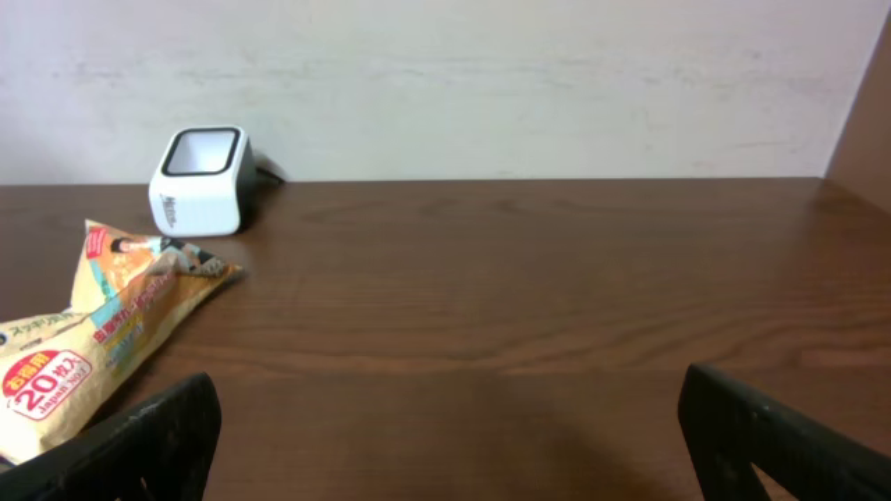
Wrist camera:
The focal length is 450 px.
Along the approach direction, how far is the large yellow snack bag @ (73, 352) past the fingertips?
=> Looks like 14.2 centimeters.
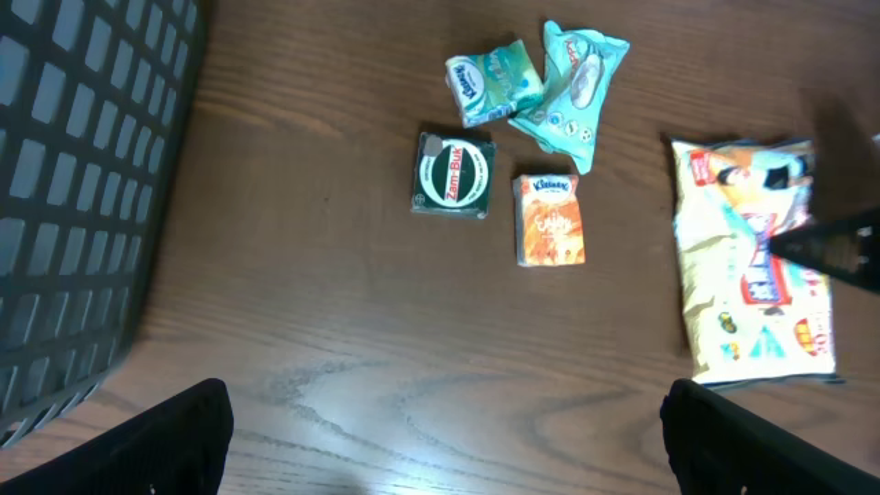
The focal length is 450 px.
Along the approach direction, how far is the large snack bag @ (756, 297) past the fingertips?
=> Looks like 25.3 centimeters.
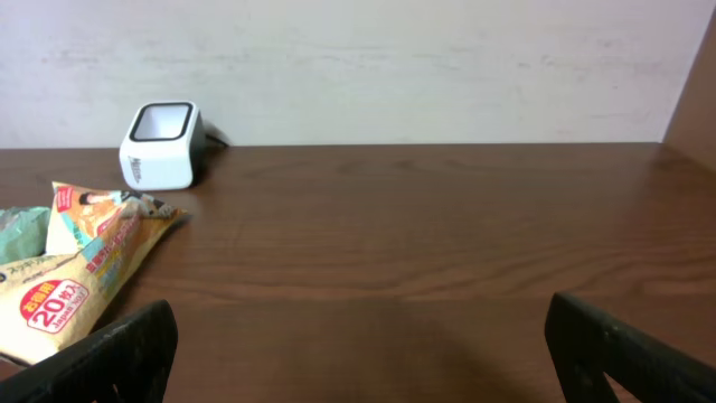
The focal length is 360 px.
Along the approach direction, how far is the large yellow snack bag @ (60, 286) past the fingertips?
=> Looks like 14.0 centimeters.
